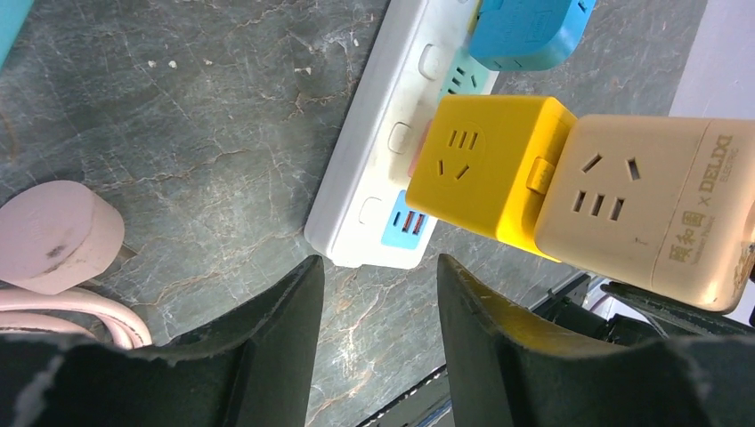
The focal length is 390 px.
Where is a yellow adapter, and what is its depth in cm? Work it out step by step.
Location: (496, 135)
Opposite edges: (477, 233), (522, 96)
Apparent size = √((522 − 477)² + (233 − 96)²) = 144 px
Physical size ≈ 5.7 cm
Depth = focal length × physical size ÷ apparent size = 390 × 5.7 ÷ 144 = 15.4 cm
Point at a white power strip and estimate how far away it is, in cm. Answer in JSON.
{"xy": [362, 230], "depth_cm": 20.8}
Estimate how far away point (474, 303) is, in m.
0.095
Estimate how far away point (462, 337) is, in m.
0.101
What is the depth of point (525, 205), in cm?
14.9
